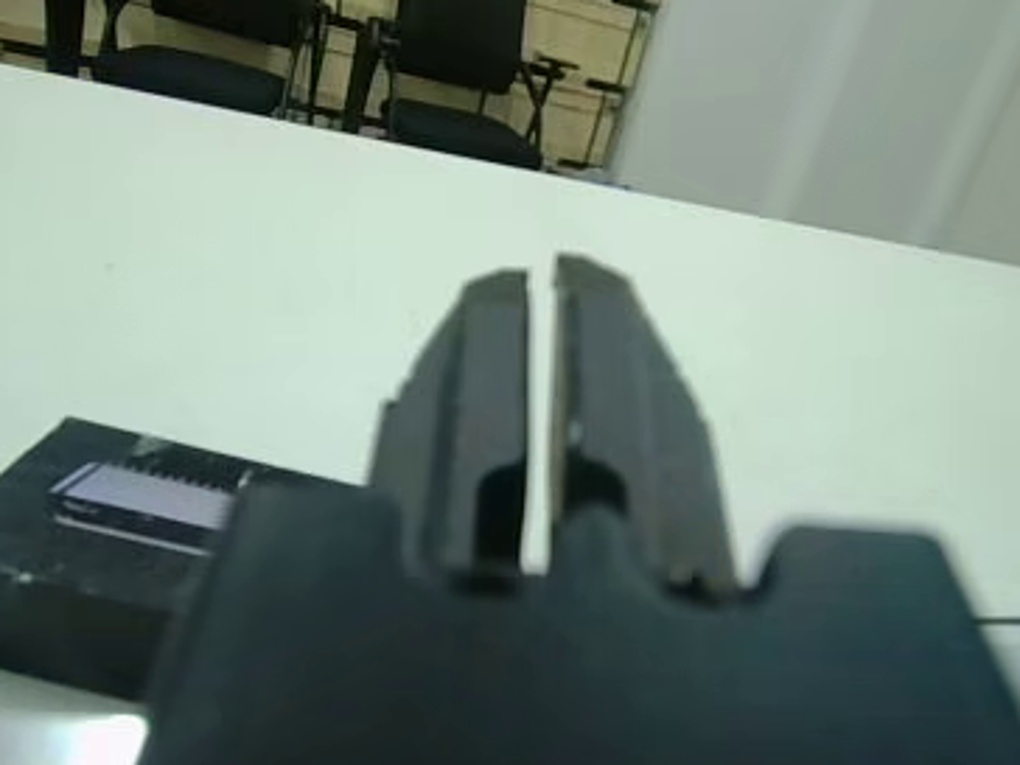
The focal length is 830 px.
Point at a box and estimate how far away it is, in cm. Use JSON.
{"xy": [60, 575], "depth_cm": 15.9}
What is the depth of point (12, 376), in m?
0.262
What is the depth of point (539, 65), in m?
2.877
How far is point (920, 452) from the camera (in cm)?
38.6
